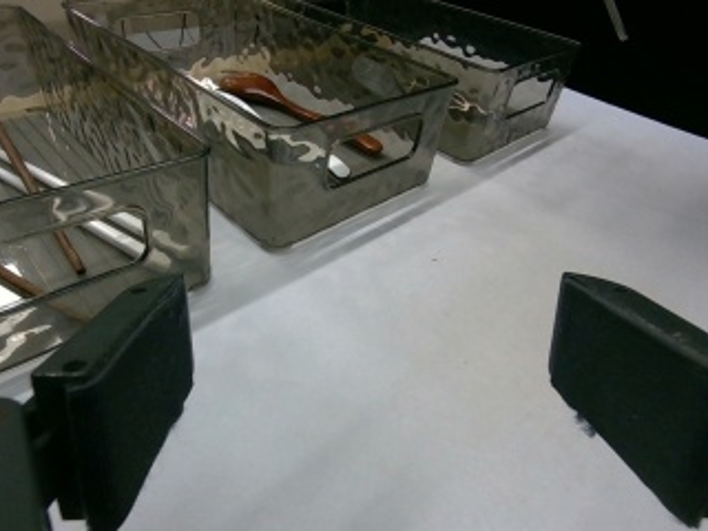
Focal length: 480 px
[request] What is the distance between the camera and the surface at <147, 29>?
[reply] ~0.40 meters
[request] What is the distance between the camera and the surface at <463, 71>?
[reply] ~0.36 meters
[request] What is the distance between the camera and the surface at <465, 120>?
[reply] ~0.37 meters
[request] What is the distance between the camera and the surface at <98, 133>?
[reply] ~0.30 meters
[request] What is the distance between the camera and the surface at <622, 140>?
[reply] ~0.49 meters
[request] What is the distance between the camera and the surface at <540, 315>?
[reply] ~0.27 meters
